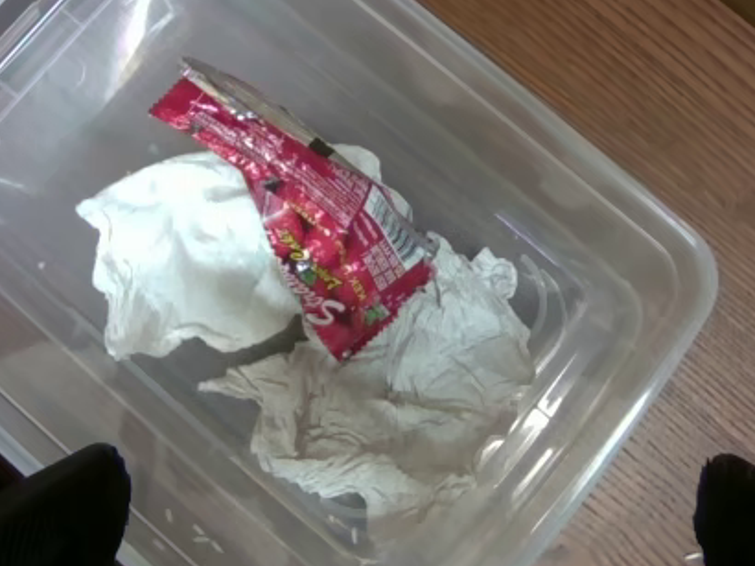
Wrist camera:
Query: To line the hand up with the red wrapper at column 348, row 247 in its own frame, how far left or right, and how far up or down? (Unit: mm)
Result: 27 millimetres to the left, 30 millimetres down.
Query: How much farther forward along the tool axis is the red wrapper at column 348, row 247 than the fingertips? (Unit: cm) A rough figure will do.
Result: Around 16 centimetres.
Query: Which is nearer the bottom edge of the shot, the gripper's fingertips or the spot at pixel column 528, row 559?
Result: The spot at pixel column 528, row 559.
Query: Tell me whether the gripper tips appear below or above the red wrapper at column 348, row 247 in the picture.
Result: Below.
